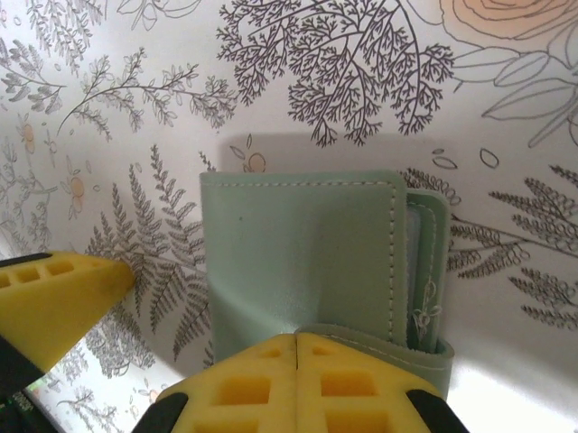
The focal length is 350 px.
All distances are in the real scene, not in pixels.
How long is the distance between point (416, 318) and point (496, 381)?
0.027 meters

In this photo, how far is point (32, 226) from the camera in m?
0.231

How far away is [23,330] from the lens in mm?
148

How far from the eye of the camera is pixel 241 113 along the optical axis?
125 millimetres

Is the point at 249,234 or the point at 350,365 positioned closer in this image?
the point at 350,365

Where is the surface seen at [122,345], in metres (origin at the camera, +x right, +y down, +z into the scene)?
(-0.095, 0.073, 0.195)

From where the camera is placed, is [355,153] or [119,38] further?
[119,38]

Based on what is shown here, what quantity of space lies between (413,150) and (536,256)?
0.040m

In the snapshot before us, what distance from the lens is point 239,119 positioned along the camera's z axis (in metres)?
0.126

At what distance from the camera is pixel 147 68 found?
0.147 meters

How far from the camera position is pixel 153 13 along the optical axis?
5.50 inches

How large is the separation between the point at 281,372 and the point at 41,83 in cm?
21.3

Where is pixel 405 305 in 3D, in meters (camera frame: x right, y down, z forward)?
(0.029, 0.023, 0.090)

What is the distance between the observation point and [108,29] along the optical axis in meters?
0.156

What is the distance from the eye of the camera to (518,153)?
83mm

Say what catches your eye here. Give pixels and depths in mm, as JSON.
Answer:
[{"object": "card holder", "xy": [297, 253], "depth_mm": 101}]

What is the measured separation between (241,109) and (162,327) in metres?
0.113

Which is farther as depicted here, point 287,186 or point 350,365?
point 287,186
